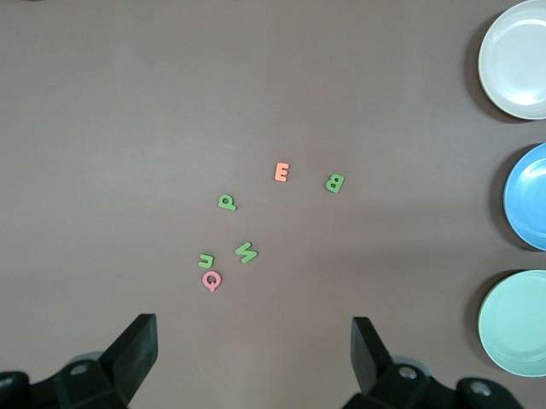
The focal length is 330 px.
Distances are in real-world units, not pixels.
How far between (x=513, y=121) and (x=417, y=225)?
252 mm

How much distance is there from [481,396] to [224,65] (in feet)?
1.989

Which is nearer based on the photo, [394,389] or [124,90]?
[394,389]

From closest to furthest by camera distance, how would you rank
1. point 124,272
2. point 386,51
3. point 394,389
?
point 394,389 → point 386,51 → point 124,272

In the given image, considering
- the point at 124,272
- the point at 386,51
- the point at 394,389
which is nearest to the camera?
the point at 394,389

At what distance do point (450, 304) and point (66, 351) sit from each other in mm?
740

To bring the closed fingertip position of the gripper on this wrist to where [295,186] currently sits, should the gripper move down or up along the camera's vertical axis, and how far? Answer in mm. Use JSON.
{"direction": "up", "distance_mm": 102}

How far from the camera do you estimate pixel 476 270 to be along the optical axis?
61.1 centimetres

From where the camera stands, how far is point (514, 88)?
0.580 m

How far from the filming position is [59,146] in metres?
0.607

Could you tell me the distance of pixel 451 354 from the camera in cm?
62.3

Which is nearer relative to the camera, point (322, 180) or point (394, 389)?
point (394, 389)

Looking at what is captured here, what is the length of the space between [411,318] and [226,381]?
1.228ft

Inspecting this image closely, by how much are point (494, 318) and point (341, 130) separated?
451 mm

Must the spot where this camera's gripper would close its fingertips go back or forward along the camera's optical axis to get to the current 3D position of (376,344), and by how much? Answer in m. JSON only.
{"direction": "back", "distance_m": 0.041}

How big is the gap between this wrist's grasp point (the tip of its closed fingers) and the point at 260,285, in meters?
0.465

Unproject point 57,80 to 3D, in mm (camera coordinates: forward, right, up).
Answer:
(598, -398, 233)

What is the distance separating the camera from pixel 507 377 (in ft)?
2.049

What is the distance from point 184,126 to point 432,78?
45.5cm

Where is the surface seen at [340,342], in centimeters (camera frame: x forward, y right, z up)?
(62.6, 12.4, -25.5)

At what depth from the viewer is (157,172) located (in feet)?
1.994

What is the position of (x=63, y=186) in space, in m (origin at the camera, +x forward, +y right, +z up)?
(0.612, -0.396, 0.041)

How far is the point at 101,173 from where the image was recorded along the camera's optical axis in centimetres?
60.9

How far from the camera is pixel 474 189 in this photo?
600mm

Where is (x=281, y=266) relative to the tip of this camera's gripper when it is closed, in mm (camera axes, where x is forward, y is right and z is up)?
(453, 20, -46)

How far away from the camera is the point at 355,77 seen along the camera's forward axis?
58.9 cm
